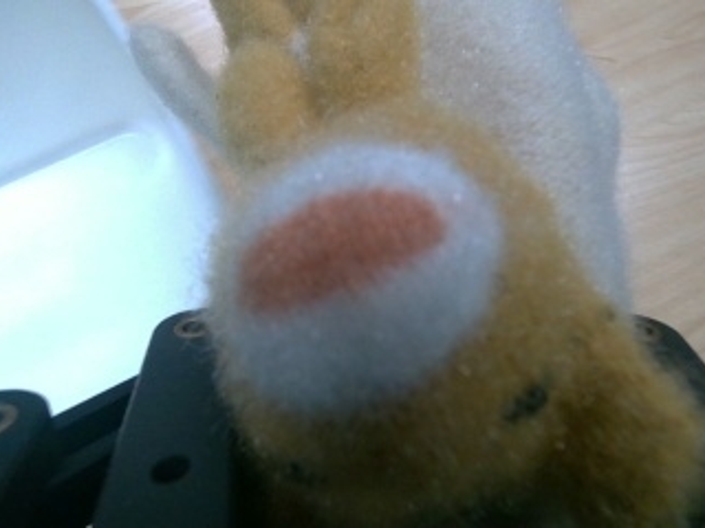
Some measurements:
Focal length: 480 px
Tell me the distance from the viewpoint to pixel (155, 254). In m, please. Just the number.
0.251
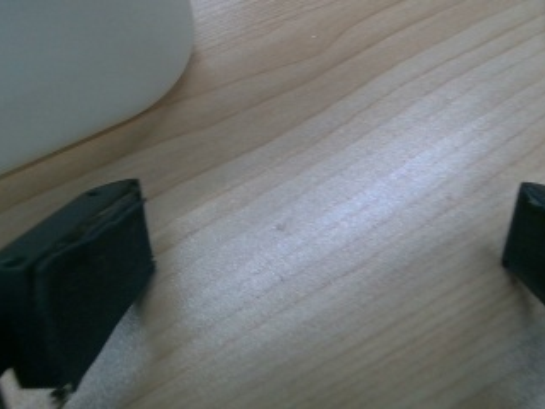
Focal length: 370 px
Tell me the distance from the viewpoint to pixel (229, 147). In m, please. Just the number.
0.111
